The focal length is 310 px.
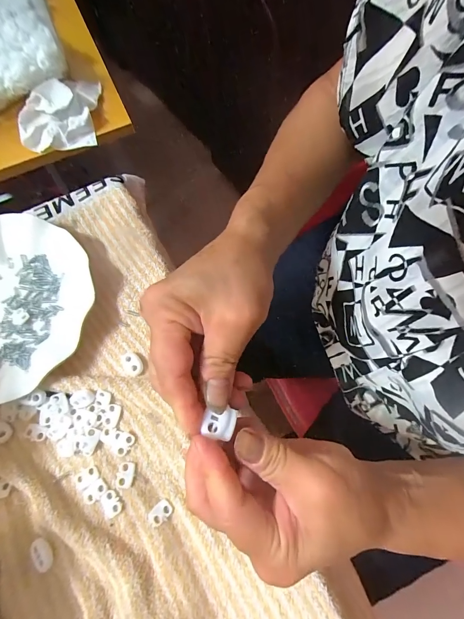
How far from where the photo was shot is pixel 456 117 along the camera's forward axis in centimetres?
16.3

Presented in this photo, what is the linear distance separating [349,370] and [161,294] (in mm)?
216

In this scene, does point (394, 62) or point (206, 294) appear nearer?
point (206, 294)

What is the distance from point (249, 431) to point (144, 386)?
0.412 feet

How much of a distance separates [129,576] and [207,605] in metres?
0.060

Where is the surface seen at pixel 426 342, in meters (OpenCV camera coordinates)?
(0.124, 0.021, 0.196)

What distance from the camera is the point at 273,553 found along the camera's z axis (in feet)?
0.507

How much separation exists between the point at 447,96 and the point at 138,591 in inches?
14.27

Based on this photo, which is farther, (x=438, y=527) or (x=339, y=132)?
(x=339, y=132)

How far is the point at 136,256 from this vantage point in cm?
31.7

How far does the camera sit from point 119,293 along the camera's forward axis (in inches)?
11.94

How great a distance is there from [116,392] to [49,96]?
0.371 m

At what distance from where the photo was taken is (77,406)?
0.264m

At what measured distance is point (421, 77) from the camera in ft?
0.605

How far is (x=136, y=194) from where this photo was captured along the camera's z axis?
0.370m

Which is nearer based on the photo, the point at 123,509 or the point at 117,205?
the point at 123,509

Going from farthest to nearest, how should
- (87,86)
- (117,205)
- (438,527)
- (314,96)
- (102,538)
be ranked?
1. (87,86)
2. (117,205)
3. (314,96)
4. (102,538)
5. (438,527)

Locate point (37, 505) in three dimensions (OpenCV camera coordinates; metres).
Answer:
(-0.146, 0.147, 0.230)

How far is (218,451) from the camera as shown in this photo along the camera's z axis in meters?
0.161

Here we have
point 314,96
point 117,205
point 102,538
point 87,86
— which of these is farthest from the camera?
point 87,86

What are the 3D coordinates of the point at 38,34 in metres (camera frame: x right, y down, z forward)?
(-0.238, -0.337, 0.376)

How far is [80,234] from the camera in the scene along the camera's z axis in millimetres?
327

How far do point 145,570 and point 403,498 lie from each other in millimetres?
189
